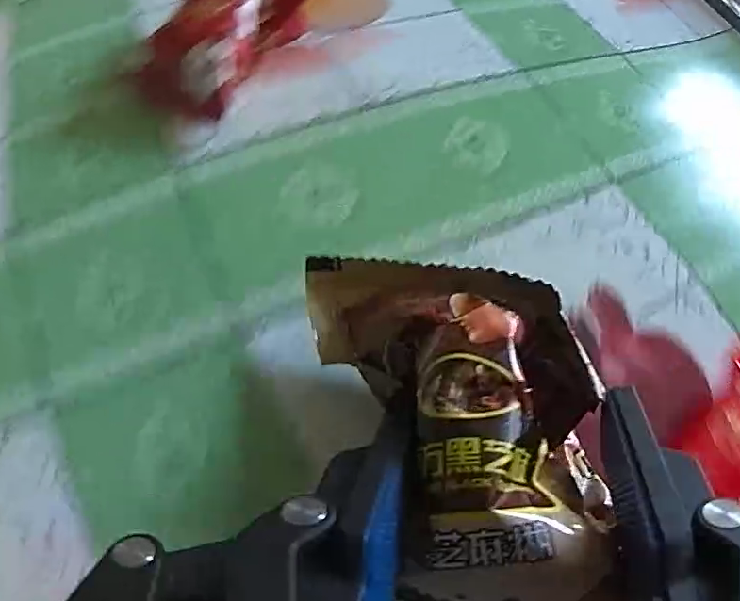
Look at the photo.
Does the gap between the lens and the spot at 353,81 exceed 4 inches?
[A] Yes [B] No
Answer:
A
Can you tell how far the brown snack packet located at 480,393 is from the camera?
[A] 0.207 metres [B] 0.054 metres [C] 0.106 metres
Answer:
C
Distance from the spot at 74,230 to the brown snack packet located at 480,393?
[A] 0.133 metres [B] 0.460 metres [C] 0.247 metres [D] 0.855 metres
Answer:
A
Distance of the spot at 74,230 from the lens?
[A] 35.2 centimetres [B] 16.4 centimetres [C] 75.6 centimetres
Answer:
B
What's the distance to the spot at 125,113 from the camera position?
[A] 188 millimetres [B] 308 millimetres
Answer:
A
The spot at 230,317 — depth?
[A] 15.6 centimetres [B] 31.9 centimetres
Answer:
A
